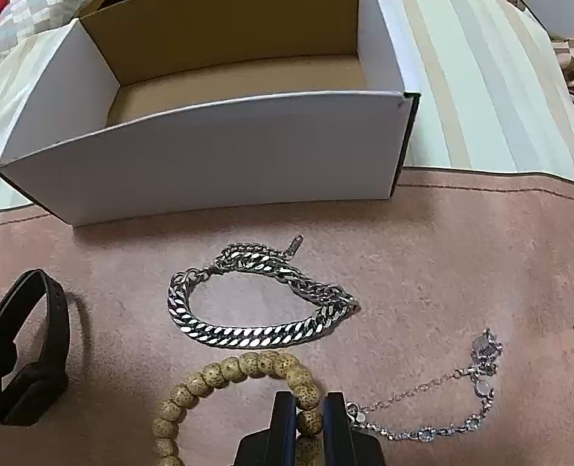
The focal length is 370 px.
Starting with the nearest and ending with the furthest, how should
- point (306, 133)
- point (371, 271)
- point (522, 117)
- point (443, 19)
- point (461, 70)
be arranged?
point (306, 133) → point (371, 271) → point (522, 117) → point (461, 70) → point (443, 19)

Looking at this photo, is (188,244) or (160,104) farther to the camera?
(160,104)

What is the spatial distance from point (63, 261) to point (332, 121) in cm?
16.2

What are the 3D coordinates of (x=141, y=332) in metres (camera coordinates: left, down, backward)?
(0.069, 0.044, -0.161)

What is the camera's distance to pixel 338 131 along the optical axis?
133 millimetres

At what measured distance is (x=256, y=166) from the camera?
6.05 inches

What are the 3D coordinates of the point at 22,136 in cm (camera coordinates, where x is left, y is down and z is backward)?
(13.0, -5.6, -14.8)

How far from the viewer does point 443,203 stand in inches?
6.75

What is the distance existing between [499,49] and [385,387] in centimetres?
24.7

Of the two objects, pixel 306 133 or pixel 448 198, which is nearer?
pixel 306 133

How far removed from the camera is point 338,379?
0.465 feet

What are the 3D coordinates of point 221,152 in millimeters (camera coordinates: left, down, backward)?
(26, -32, -144)

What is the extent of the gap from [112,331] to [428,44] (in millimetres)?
264

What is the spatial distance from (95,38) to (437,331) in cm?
26.3

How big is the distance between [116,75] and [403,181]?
20.5 cm

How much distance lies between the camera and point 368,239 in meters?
0.17

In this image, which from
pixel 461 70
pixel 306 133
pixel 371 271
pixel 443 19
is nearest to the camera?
pixel 306 133

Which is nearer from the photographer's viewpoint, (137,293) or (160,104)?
(137,293)

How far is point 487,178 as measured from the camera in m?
0.18

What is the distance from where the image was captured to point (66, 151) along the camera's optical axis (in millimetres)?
131

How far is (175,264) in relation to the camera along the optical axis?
0.570 ft

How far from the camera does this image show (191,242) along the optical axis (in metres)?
0.18

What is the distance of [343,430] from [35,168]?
161 mm
